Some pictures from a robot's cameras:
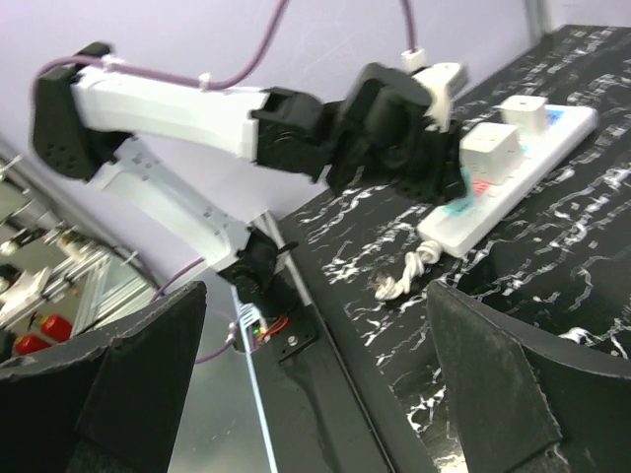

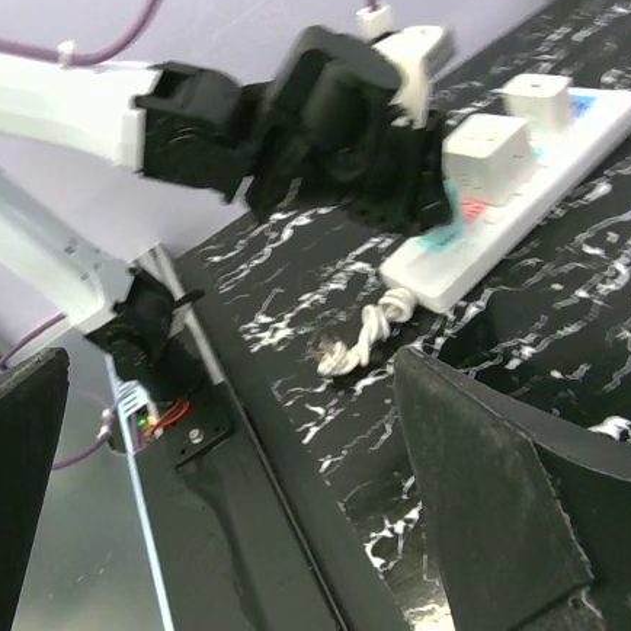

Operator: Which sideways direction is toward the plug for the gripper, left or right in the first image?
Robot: right
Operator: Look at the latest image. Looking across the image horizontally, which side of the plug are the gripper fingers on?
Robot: left
